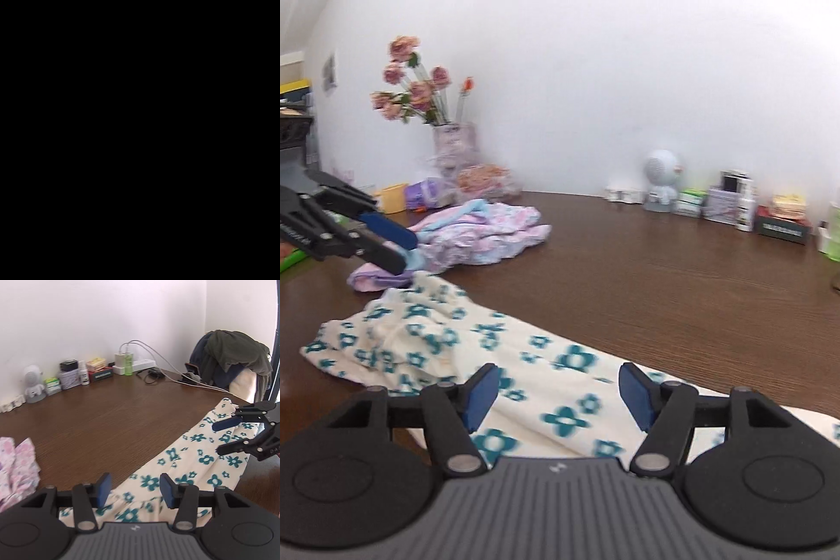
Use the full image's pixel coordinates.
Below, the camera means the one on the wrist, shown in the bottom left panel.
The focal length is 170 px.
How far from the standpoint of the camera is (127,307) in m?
0.680

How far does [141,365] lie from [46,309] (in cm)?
48.9

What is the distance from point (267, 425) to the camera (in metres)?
0.207

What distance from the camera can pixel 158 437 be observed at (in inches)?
14.00

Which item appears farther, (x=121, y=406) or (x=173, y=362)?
(x=173, y=362)

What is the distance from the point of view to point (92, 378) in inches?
24.71

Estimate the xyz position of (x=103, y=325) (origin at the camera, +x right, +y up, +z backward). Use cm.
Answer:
(-15.8, 43.2, -65.1)

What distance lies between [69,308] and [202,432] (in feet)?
2.131

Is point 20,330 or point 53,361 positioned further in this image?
point 53,361

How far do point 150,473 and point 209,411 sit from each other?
0.299 m

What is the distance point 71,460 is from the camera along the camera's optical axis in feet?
0.970

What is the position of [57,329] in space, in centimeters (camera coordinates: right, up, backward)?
(-31.4, 36.1, -52.5)

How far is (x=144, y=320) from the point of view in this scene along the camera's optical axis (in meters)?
0.786

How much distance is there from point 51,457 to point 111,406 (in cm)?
22.7

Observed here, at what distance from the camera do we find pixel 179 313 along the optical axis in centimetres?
92.1

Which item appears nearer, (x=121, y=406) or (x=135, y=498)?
(x=135, y=498)

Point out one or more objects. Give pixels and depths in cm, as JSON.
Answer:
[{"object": "brown wooden table", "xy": [95, 419], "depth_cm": 41.6}]

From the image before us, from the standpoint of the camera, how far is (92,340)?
651 millimetres
